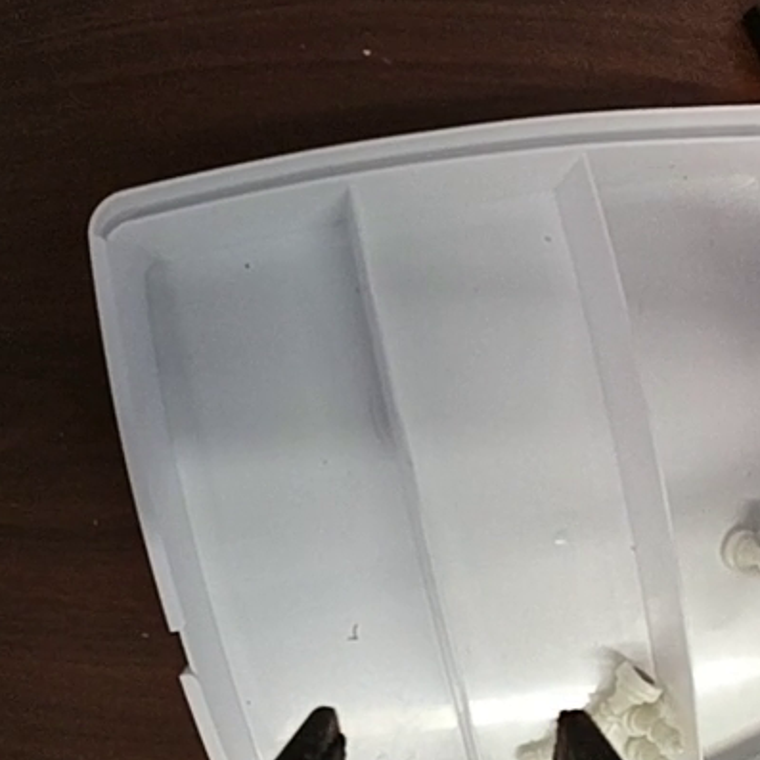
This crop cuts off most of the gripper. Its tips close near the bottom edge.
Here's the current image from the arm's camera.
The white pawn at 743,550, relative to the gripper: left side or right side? right
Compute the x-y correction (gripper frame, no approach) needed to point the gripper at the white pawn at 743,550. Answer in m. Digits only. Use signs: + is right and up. [0.121, -0.067]
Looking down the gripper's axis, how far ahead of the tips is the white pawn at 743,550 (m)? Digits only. 0.134
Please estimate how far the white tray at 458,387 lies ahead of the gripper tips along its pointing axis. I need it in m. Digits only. 0.146
